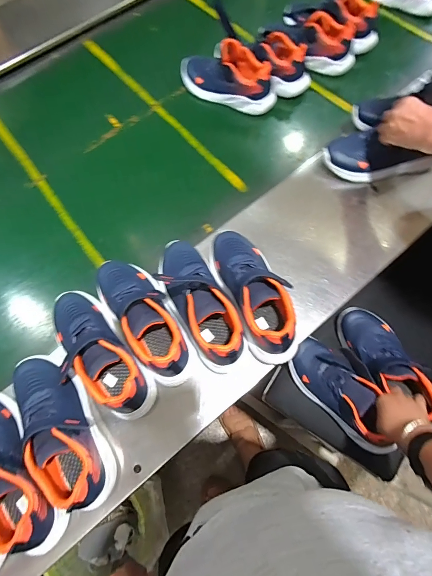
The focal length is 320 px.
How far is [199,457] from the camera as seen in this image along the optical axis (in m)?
1.182

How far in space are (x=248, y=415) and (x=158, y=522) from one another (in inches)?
16.99

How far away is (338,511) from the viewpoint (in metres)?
0.238

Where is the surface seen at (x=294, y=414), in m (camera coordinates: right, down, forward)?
(0.166, 0.267, 0.682)

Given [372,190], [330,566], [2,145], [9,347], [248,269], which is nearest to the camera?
[330,566]

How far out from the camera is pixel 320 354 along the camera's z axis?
650 mm

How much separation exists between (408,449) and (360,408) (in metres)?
0.124

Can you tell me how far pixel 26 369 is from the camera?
513mm

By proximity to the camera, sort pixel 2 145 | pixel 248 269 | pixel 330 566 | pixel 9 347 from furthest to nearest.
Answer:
1. pixel 2 145
2. pixel 9 347
3. pixel 248 269
4. pixel 330 566

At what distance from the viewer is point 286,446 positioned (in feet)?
3.822

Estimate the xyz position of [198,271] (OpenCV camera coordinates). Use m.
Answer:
(-0.030, -0.028, 0.537)

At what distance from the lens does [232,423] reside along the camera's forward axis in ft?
3.719

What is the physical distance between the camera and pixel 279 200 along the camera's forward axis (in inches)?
26.80

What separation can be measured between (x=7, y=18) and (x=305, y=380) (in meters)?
1.446

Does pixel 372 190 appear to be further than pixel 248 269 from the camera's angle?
Yes

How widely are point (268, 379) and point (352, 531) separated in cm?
50.3

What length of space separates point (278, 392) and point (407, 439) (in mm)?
276

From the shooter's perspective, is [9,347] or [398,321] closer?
[9,347]

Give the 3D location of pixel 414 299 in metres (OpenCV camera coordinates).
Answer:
(0.472, 0.027, 0.779)

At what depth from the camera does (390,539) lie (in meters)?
0.208

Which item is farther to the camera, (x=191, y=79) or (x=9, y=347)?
(x=191, y=79)

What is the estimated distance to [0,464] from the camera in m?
0.418

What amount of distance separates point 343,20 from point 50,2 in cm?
95.0
